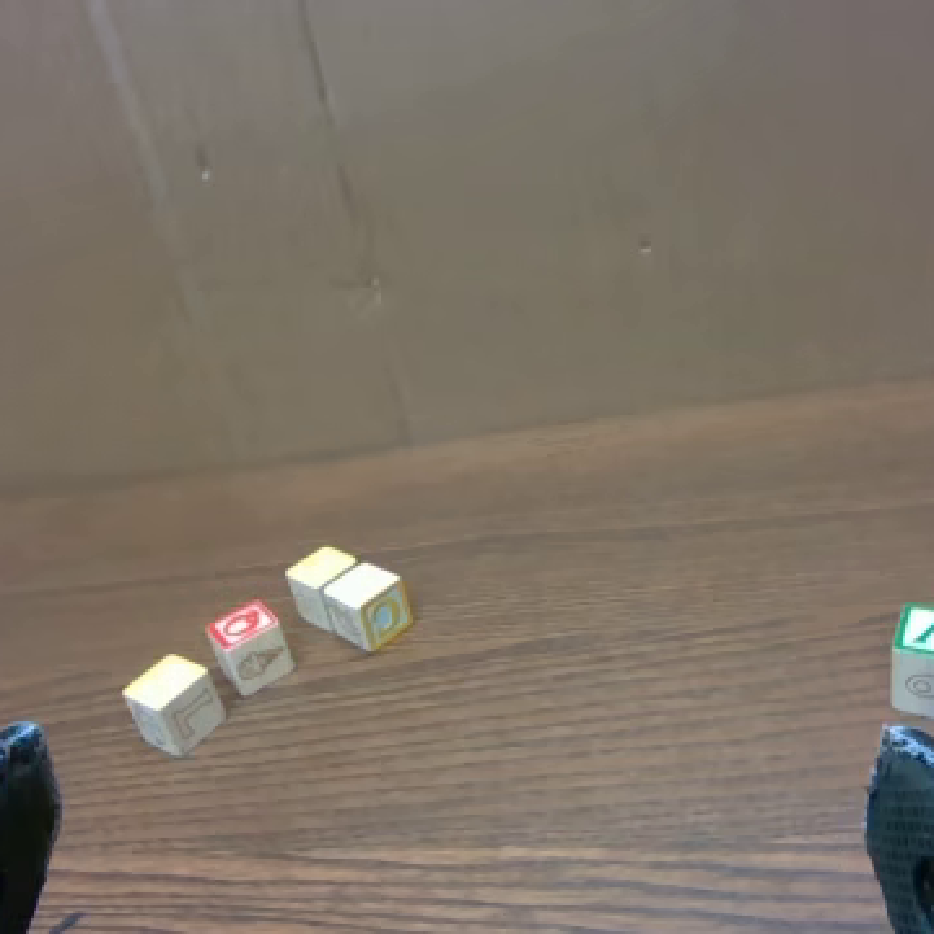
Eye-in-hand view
If this photo were flipped horizontally, which side would the pale block at (247, 639) be on, right or left? Right.
From the camera's perspective, should a hand pushing the white block at (369, 608) sideways away from the gripper start on its left or right side? Right.
Quick one, camera's view: which side of the pale block at (247, 639) is farther from the gripper, right or left? Left.
